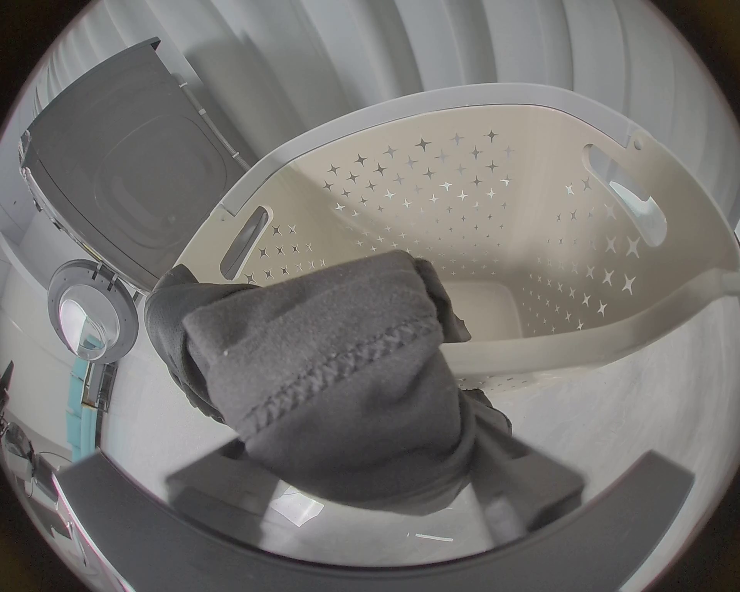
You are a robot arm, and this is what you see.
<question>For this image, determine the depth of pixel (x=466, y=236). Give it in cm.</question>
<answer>30.2 cm.</answer>
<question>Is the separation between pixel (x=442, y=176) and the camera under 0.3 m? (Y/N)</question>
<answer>Y.</answer>
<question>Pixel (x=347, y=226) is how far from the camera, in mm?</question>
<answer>332 mm.</answer>
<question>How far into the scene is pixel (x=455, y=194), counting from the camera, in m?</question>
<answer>0.245 m.</answer>
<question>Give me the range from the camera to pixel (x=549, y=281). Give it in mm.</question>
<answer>221 mm.</answer>
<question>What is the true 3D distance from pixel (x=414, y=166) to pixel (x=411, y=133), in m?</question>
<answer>0.042 m.</answer>
